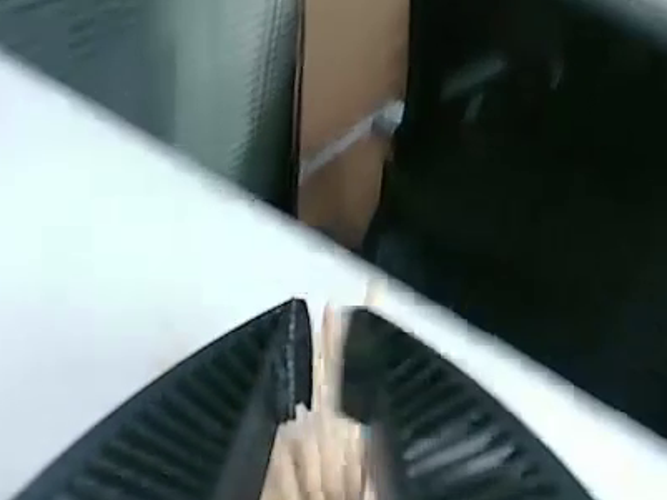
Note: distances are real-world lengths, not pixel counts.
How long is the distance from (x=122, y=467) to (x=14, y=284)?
391 mm

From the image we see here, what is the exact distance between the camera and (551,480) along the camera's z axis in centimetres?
9.1

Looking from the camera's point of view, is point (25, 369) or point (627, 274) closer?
point (25, 369)

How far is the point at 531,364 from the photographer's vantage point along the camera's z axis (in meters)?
0.806

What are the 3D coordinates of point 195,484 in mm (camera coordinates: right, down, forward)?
(-16, 28, 91)

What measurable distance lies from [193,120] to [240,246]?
74.3 centimetres

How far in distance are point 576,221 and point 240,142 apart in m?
0.780

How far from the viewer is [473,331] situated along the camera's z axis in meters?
0.833

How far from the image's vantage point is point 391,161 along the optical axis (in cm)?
80.9

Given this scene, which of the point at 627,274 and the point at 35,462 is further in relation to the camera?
the point at 627,274

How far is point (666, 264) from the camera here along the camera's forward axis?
0.652 metres

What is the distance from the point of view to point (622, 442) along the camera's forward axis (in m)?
0.442

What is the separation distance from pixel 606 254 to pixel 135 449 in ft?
2.113

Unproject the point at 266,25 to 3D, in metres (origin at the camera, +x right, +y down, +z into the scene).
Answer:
(-0.111, -0.374, 1.229)

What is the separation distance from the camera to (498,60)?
60.7 cm

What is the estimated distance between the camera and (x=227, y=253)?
19.51 inches

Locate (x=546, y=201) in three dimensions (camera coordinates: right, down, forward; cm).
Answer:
(19.6, -4.4, 68.4)

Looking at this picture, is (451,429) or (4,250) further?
(4,250)

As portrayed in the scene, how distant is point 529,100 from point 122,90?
633 millimetres

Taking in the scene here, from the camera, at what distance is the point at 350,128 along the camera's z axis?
1.349 meters

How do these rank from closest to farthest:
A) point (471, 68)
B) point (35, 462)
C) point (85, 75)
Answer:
point (35, 462)
point (471, 68)
point (85, 75)

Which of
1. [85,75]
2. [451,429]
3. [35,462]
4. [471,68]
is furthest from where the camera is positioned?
[85,75]

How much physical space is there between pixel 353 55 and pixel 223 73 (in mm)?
220
